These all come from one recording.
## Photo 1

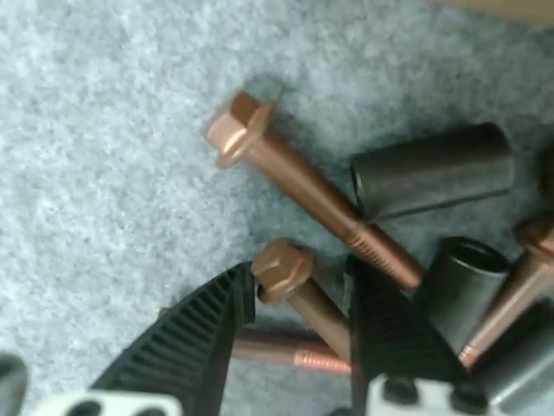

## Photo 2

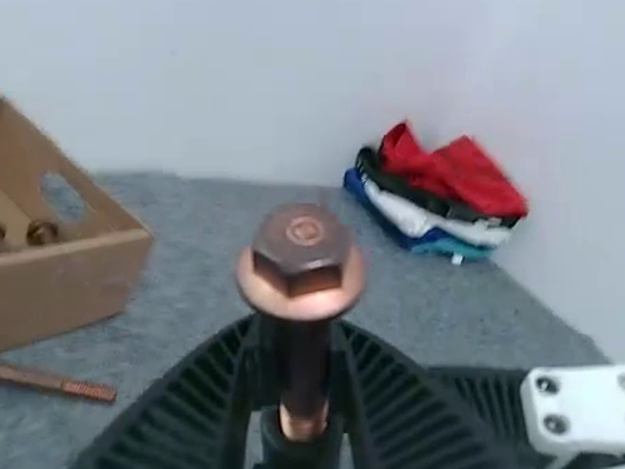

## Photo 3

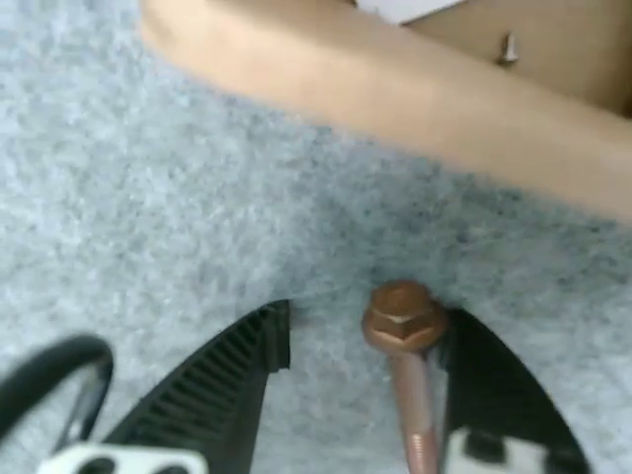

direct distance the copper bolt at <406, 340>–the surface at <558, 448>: 38 mm.
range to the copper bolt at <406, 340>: 106 mm.
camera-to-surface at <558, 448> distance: 76 mm.
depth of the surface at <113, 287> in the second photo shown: 392 mm.
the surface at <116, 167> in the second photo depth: 583 mm.
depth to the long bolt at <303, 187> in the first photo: 96 mm.
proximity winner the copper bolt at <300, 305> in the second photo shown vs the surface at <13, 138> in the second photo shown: The copper bolt at <300, 305> in the second photo shown.
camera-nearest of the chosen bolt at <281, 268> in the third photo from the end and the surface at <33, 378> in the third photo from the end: The chosen bolt at <281, 268> in the third photo from the end.
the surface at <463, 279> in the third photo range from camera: 115 mm.
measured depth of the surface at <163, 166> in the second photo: 611 mm.
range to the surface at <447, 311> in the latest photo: 117 mm.
